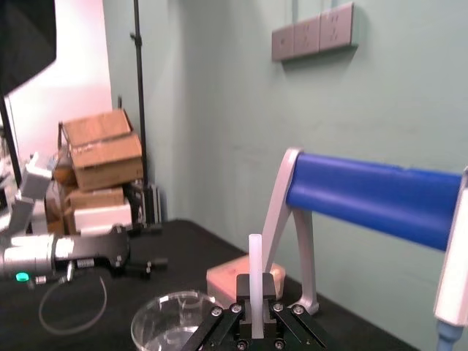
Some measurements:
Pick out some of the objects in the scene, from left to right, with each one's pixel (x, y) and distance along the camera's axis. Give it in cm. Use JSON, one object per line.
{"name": "black light stand", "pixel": [8, 132], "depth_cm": 96.9}
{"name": "black softbox", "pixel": [28, 28], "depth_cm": 103.2}
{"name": "cardboard box", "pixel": [77, 199], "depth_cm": 161.5}
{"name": "cardboard box", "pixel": [105, 151], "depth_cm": 167.4}
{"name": "white box", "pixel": [108, 216], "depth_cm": 164.7}
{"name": "black light stand", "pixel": [148, 197], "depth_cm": 118.1}
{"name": "clear glass beaker", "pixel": [166, 323], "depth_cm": 31.9}
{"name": "pink box", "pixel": [221, 279], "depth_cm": 47.2}
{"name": "wall power socket", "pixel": [282, 39], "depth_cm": 81.2}
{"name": "wall power socket", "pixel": [306, 33], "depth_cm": 74.3}
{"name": "wall power socket", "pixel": [338, 24], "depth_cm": 67.0}
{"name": "blue and white rack", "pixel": [427, 208], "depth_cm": 25.9}

